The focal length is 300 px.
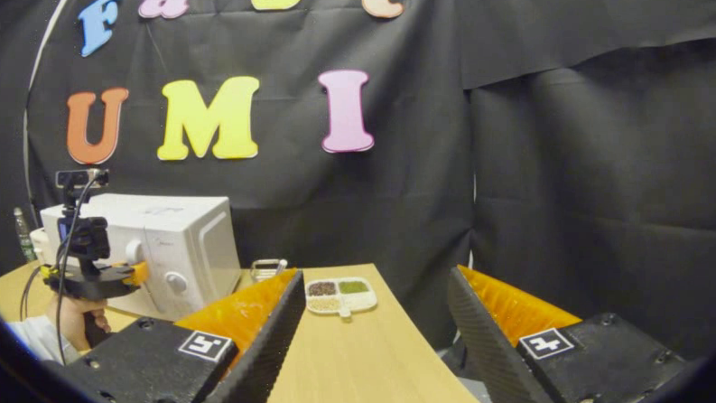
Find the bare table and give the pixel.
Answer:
[362,388]

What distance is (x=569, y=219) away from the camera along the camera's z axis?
23.87 inches

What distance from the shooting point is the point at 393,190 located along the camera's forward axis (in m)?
0.969

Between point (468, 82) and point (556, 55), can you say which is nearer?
point (556, 55)

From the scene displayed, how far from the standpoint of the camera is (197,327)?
8.9cm

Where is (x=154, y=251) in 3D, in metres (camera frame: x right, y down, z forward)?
(-0.359, 0.117, 0.420)

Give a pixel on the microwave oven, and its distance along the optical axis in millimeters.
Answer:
(172, 248), 427 millimeters

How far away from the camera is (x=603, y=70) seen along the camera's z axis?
1.395 ft

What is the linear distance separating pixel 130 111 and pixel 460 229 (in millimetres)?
1282

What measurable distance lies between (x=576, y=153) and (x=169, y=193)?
1196 mm

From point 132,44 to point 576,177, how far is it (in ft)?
4.927

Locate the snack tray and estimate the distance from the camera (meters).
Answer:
[339, 295], 0.672 meters

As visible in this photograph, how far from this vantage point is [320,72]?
86.9cm

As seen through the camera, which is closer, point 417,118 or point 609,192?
point 609,192

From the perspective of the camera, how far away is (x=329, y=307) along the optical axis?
2.010ft

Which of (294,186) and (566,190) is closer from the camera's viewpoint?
(566,190)

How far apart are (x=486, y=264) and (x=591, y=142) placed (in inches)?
23.31

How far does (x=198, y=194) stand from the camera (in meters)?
0.843

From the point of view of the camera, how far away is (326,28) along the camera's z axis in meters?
0.837

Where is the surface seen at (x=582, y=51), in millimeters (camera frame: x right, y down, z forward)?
(563, -390, 460)
